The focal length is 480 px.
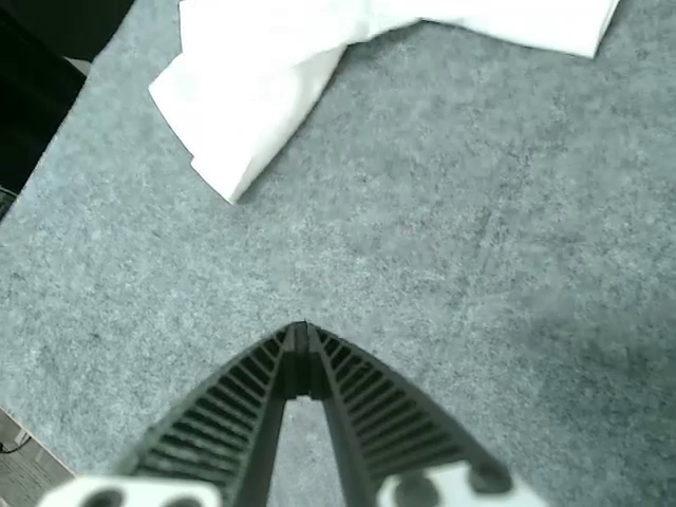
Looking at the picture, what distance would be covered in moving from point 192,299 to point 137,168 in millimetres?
128

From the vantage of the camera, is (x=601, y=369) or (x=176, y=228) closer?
(x=601, y=369)

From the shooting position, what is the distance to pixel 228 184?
1.019 ft

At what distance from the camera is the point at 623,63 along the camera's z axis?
10.52 inches

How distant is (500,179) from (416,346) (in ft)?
0.346

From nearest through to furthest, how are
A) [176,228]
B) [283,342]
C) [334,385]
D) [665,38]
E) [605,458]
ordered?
1. [334,385]
2. [283,342]
3. [605,458]
4. [665,38]
5. [176,228]

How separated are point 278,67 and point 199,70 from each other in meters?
0.066

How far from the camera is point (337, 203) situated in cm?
30.1

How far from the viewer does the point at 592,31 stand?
27.1 centimetres

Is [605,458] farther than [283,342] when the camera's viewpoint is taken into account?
Yes

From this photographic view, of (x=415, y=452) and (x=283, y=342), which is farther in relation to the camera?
(x=283, y=342)

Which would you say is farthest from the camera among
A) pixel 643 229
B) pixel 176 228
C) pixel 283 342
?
pixel 176 228

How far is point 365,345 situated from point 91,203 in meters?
0.255

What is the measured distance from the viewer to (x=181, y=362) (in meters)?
0.302

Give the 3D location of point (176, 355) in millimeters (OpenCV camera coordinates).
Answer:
(-101, 64, 305)

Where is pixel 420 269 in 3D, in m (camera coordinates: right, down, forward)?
(0.048, 0.009, 0.268)

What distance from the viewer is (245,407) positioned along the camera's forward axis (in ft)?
0.325

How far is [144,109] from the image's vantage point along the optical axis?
1.287 feet

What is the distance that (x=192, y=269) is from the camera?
0.323m

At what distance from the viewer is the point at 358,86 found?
1.069 feet

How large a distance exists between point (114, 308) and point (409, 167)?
22.3 cm

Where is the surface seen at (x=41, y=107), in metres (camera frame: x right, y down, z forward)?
(-0.615, -0.307, 0.998)

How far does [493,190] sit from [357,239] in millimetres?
83
